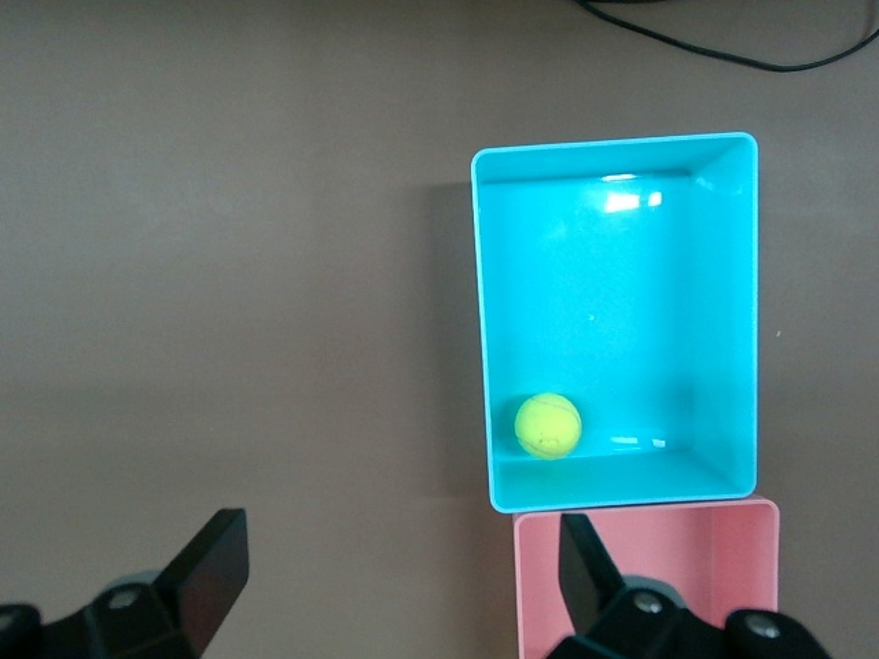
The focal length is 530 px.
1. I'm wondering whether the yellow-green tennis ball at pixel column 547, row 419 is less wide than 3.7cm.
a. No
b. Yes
a
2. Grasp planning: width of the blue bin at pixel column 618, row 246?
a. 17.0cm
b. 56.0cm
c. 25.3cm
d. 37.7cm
c
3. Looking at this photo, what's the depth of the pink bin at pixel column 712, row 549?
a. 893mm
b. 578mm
b
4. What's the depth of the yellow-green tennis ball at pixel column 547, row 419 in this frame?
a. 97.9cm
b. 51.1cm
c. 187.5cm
b
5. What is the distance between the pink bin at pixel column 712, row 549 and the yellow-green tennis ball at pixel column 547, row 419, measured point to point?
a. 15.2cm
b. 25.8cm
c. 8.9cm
b
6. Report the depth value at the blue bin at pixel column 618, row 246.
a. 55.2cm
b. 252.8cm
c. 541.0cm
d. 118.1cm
a
